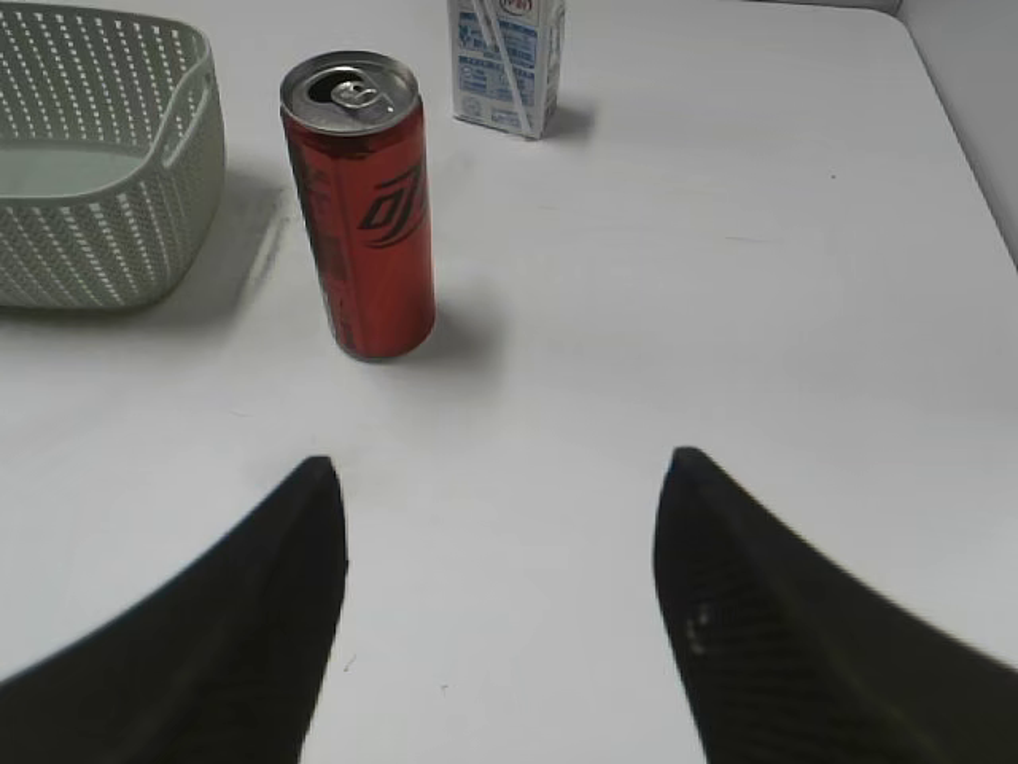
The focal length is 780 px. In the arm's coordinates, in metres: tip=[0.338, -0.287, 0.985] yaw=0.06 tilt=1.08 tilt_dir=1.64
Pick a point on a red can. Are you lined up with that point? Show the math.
Red can: pixel (352, 110)
Going straight down, the gripper lands at: (513, 755)
Offset right in the picture ≈ -0.054 m
Offset up in the picture ≈ 0.193 m
Picture right, in the arm's axes = (cos(yaw), sin(yaw)) = (cos(0.06), sin(0.06)) = (0.998, 0.060)
Picture up, in the arm's axes = (-sin(yaw), cos(yaw)) = (-0.060, 0.998)
Move = offset right × picture right + offset up × picture up = -0.054 × (0.998, 0.060) + 0.193 × (-0.060, 0.998) = (-0.065, 0.189) m
Goal = tip + move = (0.338, -0.287) + (-0.065, 0.189) = (0.273, -0.098) m
Length of the move = √((-0.065)² + 0.189²) = 0.200 m
Lined up (within 0.02 m)? 0.200 ≥ 0.02, so no
